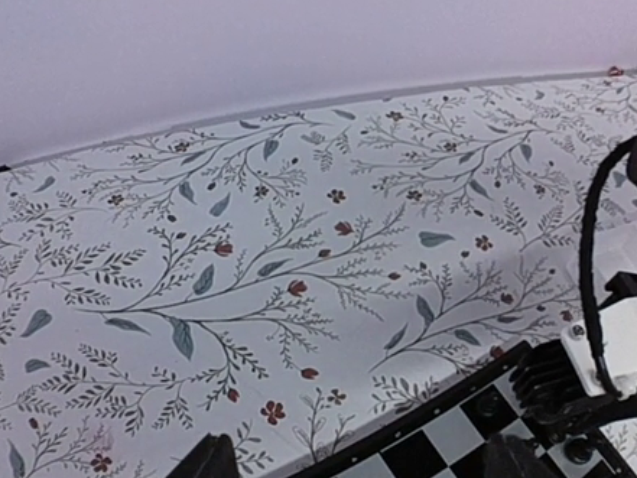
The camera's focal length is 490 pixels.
estimated depth of point (361, 465):
29 cm
estimated depth of point (627, 104):
60 cm
estimated depth of point (439, 363):
35 cm
estimated depth of point (6, 407):
31 cm
estimated depth of point (522, 2):
55 cm
estimated depth of point (434, 41):
56 cm
estimated depth of point (25, 74):
43 cm
